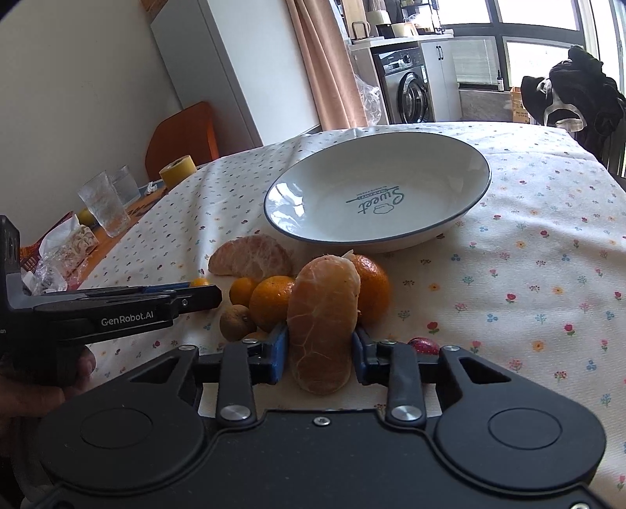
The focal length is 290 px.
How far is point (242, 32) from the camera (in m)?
0.808
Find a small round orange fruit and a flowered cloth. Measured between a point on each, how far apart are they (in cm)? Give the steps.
Small round orange fruit: pixel (270, 296), depth ≈ 17.3 cm
Flowered cloth: pixel (524, 283), depth ≈ 15.9 cm
Gap in the image plane ≈ 16.5 cm
Depth gap = 17.3 - 15.9 = 1.4 cm
Total distance = √(gap in the image plane² + depth gap²) = √(16.5² + 1.4²) = 16.6 cm
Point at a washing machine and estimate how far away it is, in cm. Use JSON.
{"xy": [401, 69], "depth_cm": 147.5}
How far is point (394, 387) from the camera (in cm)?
6.8
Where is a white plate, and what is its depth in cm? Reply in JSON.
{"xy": [387, 191], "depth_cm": 28.0}
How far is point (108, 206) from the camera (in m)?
0.454
